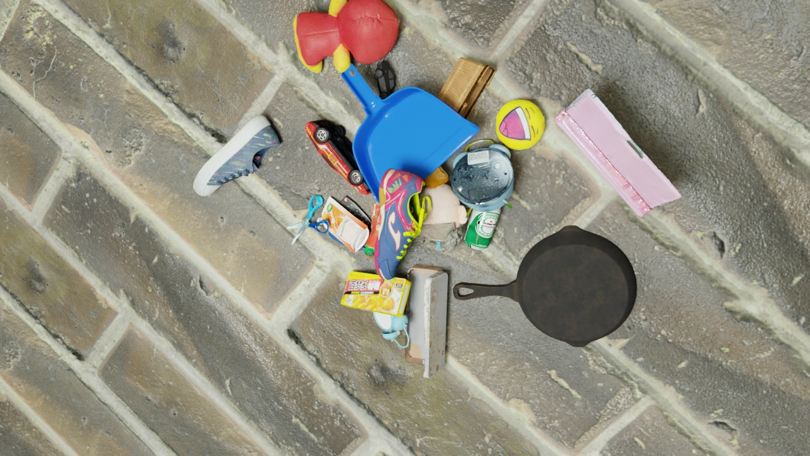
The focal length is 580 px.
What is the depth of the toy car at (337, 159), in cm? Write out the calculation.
Edge pixels: (318, 120), (365, 194)
Physical size ≈ 18.0 cm
Size in the image = sqrt((365 - 318)^2 + (194 - 120)^2) = 88 px
Depth = focal length * physical size / size in the image = 580 * 18.0 / 88 = 118.6 cm
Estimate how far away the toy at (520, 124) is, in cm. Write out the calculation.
Edge pixels: (519, 99), (519, 150)
Physical size ≈ 9.6 cm
Size in the image = 150 - 99 = 51 px
Depth = focal length * physical size / size in the image = 580 * 9.6 / 51 = 109.2 cm
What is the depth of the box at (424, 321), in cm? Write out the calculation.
Edge pixels: (428, 266), (425, 377)
Physical size ≈ 23.3 cm
Size in the image = sqrt((428 - 425)^2 + (377 - 266)^2) = 111 px
Depth = focal length * physical size / size in the image = 580 * 23.3 / 111 = 121.7 cm
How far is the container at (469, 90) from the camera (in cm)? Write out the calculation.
Edge pixels: (479, 62), (452, 108)
Physical size ≈ 10.2 cm
Size in the image = sqrt((479 - 452)^2 + (108 - 62)^2) = 53 px
Depth = focal length * physical size / size in the image = 580 * 10.2 / 53 = 111.6 cm
